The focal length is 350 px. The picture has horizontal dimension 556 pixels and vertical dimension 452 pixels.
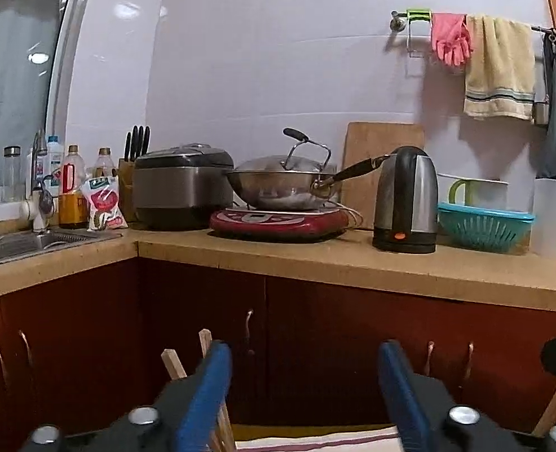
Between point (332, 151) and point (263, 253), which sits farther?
point (332, 151)

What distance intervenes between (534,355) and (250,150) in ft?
3.709

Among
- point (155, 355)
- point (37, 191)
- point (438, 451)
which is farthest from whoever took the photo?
point (37, 191)

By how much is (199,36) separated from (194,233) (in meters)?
0.999

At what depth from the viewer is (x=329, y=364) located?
628mm

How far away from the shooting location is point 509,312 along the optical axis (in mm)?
483

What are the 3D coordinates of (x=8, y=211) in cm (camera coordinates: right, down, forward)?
(-90.6, -7.7, 90.9)

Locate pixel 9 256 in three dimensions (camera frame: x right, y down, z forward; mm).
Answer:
(-577, 45, 577)

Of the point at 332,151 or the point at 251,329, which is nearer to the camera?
the point at 251,329

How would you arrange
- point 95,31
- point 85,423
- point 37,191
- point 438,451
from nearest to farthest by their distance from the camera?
point 438,451
point 85,423
point 37,191
point 95,31

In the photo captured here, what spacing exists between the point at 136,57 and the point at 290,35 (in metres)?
0.731

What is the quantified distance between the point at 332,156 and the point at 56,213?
0.962 meters

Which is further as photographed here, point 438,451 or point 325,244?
point 325,244

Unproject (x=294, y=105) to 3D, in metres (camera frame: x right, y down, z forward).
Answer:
(0.053, -0.439, 1.217)

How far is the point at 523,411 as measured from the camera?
473 mm

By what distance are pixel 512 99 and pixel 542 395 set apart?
81.4 cm

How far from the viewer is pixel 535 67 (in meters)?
0.817

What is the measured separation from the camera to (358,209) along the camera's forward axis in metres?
1.073

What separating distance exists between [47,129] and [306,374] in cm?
131.5

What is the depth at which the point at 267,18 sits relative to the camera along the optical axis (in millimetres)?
1232

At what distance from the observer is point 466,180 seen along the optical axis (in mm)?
828

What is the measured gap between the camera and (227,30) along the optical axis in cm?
130.9

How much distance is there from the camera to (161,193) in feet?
3.024
